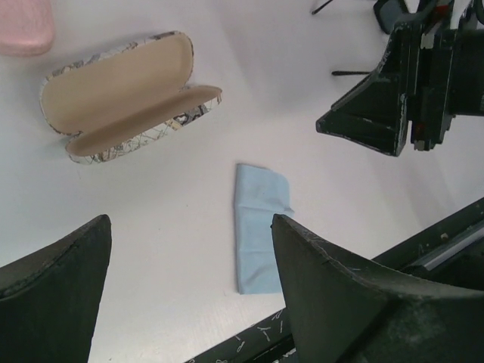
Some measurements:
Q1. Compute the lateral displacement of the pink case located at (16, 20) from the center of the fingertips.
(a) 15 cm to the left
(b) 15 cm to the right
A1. a

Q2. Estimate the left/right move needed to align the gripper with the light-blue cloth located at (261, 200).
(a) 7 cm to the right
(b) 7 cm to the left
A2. a

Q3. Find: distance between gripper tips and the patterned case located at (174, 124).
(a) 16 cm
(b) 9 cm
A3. a

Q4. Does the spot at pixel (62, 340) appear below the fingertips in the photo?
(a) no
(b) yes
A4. b

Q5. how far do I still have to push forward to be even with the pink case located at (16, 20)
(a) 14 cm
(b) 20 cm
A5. b

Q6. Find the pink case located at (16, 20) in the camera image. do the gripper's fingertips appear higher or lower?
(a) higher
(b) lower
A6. b

